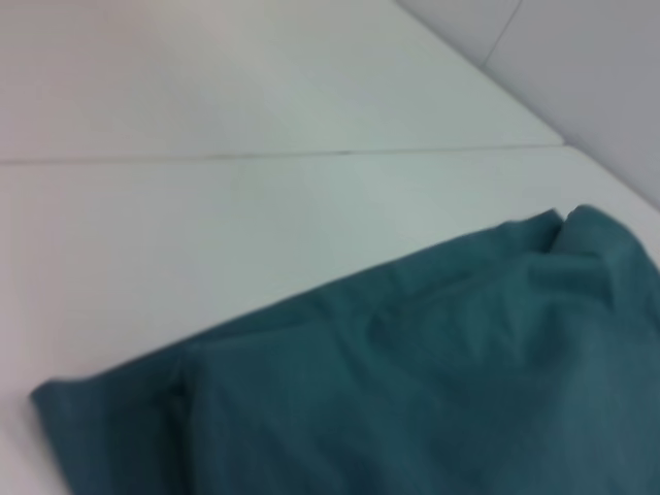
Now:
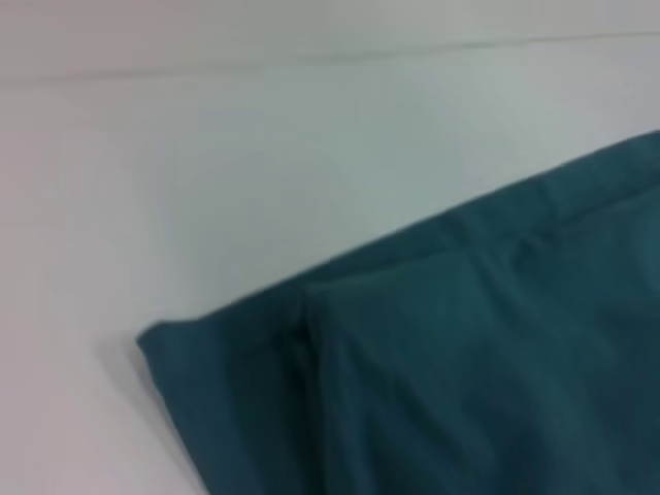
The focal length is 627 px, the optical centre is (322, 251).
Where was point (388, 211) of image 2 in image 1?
[262, 288]
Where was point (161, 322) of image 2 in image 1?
[53, 380]
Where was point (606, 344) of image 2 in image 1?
[439, 400]
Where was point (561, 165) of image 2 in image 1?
[409, 253]
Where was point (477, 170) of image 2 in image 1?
[340, 255]
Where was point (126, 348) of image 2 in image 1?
[19, 403]
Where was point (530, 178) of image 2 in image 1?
[383, 264]
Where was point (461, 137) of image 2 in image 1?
[327, 228]
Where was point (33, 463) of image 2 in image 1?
out of view
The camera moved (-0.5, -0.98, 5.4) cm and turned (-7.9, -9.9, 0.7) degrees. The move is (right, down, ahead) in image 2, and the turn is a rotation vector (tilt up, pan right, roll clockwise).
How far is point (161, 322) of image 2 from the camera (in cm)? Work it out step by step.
Match in image 1: (53, 380)
Lens distortion: small
Corrected for the turn = (53, 380) rotated by (7.9, 9.9, -0.7) degrees = (178, 289)
Parallax in y = 289 - 322 = -33 px
Pixels from centre = 289 - 251 = 38 px
Depth = (focal length × move down - pixels from centre × move ahead) / parallax = (627 × (-0.98) - 38 × 5.4) / (-33) = (-614.46 - 205.2) / (-33) = -819.66 / (-33) = 24.8 cm
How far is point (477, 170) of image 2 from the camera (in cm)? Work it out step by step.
Match in image 1: (340, 255)
Lens distortion: small
Corrected for the turn = (340, 255) rotated by (7.9, 9.9, -0.7) degrees = (450, 166)
Parallax in x = 450 - 477 = -27 px
Pixels from centre = 450 - 322 = 128 px
Depth = (focal length × move right - pixels from centre × move ahead) / parallax = (627 × (-0.5) - 128 × 5.4) / (-27) = (-313.5 - 691.2) / (-27) = -1004.7 / (-27) = 37.2 cm
